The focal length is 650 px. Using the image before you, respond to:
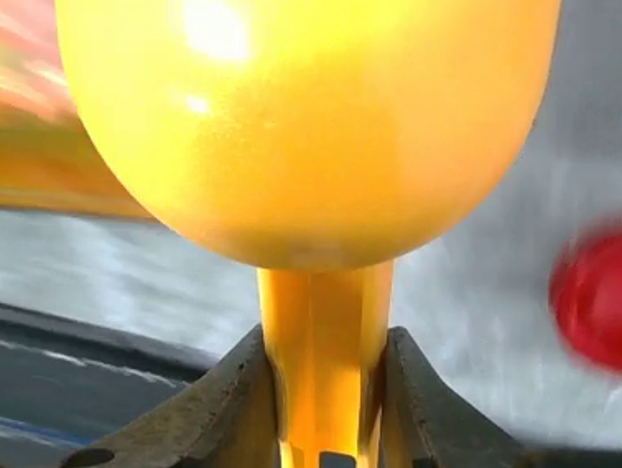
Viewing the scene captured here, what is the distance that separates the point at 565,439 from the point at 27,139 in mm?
246

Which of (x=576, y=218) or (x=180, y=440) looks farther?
(x=576, y=218)

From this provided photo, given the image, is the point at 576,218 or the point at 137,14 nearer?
the point at 137,14

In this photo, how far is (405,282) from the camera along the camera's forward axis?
25.1 centimetres

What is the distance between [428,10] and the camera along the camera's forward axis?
71 mm

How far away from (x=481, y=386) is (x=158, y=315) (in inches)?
5.74

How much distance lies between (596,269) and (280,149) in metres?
0.176

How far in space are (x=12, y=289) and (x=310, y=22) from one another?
11.12 inches

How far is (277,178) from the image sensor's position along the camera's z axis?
0.264 ft

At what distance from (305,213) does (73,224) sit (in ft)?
0.728

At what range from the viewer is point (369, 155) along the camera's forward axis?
0.078m

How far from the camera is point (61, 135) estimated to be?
24.0 centimetres

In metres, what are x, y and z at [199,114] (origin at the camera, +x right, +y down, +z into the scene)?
(-0.013, -0.014, 0.079)

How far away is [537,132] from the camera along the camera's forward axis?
207 mm

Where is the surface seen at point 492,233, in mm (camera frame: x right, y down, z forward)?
(66, 0, 230)

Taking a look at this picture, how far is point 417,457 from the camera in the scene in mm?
76

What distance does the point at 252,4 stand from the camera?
7.1 cm

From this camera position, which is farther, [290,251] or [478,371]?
[478,371]

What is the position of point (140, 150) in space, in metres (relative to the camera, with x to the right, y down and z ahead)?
(-0.022, -0.011, 0.086)

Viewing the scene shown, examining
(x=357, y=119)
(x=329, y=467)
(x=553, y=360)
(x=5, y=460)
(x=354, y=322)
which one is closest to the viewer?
(x=357, y=119)

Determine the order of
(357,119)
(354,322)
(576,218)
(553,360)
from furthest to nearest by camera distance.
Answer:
1. (553,360)
2. (576,218)
3. (354,322)
4. (357,119)

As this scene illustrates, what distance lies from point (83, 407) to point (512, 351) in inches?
8.71

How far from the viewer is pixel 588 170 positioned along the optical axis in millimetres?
209
